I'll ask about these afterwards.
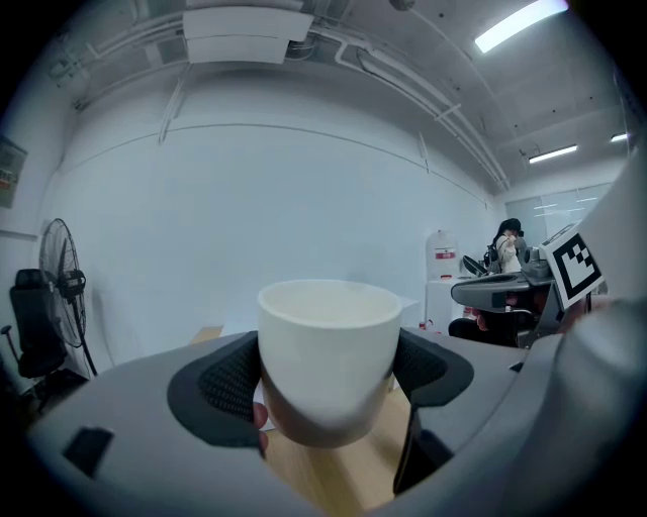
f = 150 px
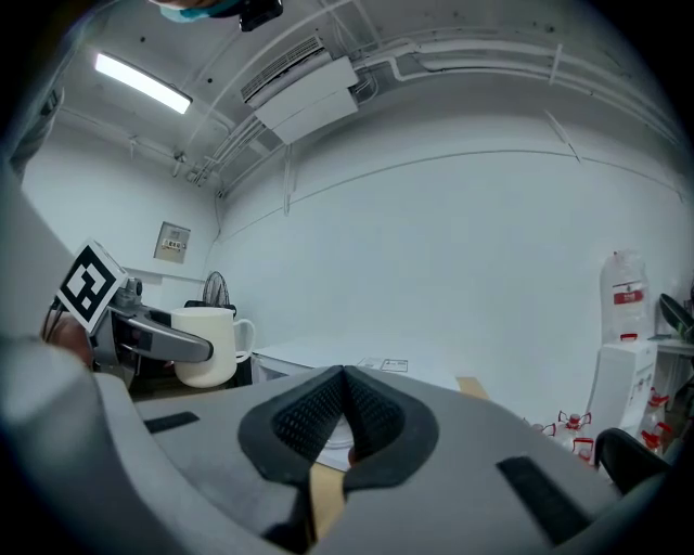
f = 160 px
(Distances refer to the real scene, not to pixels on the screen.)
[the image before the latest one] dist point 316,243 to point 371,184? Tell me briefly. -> ~69.5 centimeters
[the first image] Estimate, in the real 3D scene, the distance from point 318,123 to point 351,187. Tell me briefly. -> Best guess: 61.5 centimeters.
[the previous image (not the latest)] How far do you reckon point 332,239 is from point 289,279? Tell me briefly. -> 38.2 centimeters or so.
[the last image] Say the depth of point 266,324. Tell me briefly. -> Looks like 133.1 centimeters.
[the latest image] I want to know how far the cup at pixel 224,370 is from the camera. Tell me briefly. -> Around 16.5 centimeters.
